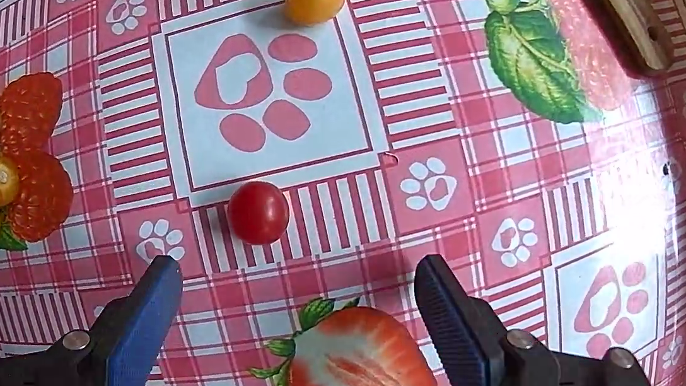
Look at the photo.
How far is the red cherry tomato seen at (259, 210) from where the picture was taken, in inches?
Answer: Estimated at 4.6 inches.
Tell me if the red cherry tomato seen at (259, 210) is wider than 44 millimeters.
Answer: No
